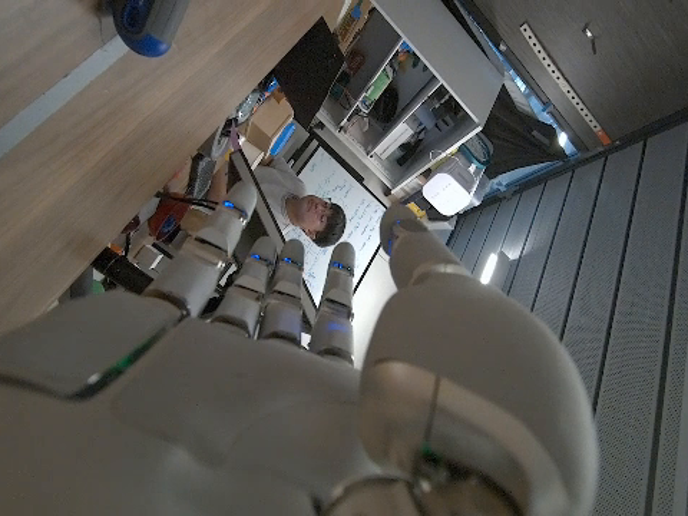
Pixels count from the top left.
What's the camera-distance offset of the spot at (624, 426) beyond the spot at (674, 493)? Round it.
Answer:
roughly 20 cm
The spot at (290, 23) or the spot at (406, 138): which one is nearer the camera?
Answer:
the spot at (290, 23)
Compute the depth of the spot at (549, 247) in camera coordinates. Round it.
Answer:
roughly 197 cm
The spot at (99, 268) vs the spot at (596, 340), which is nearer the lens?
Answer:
the spot at (99, 268)
